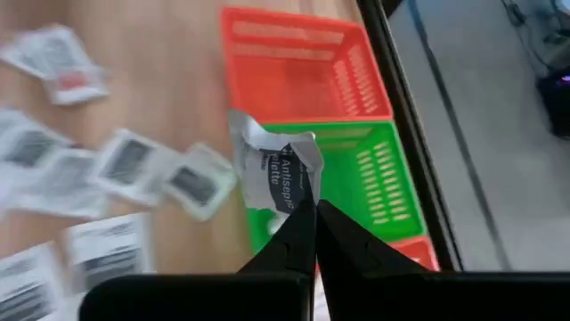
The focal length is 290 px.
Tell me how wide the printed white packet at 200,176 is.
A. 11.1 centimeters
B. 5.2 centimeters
B.
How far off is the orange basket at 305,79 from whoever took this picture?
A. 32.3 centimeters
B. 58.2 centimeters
A.
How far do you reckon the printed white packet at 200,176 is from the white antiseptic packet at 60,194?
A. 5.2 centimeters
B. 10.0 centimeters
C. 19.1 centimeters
B.
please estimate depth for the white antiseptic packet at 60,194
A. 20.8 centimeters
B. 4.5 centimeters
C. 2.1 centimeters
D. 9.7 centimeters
A.
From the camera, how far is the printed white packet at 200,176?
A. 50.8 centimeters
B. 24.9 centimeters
B.
